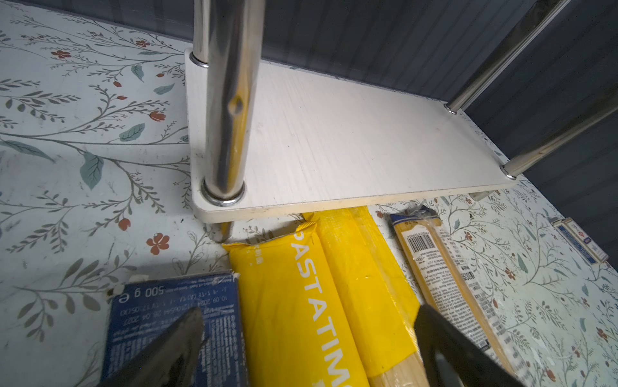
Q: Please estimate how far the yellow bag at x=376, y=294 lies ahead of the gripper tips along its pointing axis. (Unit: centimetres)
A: 7.4 cm.
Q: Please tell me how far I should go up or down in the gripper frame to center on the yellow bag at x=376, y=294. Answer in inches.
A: 3.1 in down.
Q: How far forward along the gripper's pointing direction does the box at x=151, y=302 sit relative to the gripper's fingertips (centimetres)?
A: 2.6 cm.
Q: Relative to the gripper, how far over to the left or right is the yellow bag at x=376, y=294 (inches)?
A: 2.4 in to the right.
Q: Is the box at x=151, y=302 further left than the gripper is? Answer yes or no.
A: Yes.
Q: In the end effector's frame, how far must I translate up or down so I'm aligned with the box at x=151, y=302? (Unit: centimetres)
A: 2.6 cm down.
